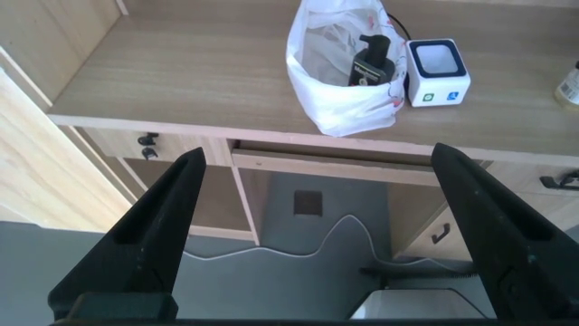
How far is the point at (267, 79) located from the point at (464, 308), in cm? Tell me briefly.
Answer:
Approximately 77.3 cm.
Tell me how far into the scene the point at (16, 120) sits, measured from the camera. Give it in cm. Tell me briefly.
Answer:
Depth: 56.1 cm.
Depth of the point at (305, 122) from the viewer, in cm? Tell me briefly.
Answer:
The camera is 51.4 cm from the point at (305, 122).
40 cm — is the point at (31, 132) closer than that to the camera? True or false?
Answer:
False
